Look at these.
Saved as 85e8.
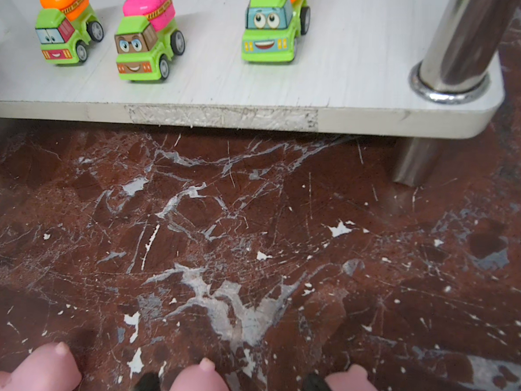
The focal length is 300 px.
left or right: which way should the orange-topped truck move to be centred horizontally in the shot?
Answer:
Right.
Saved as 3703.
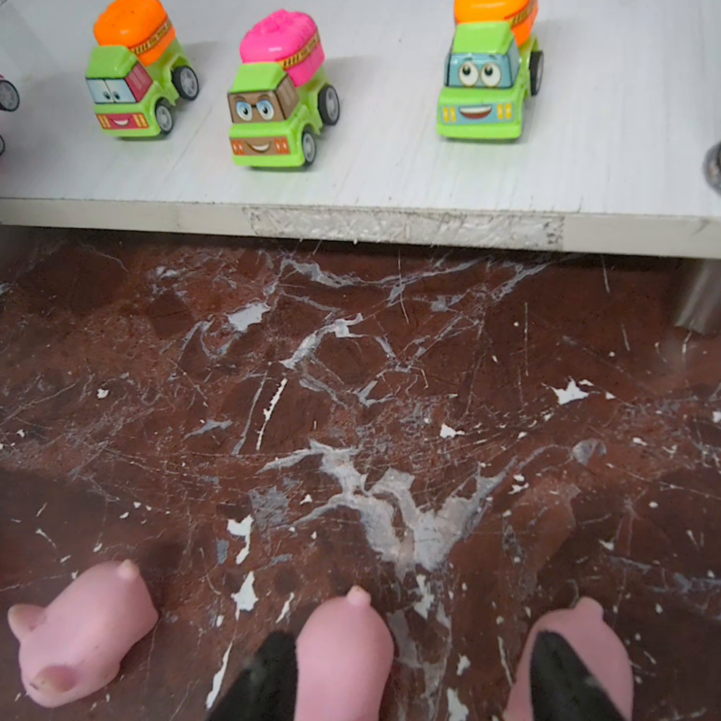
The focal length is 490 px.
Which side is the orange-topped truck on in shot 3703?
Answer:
Left.
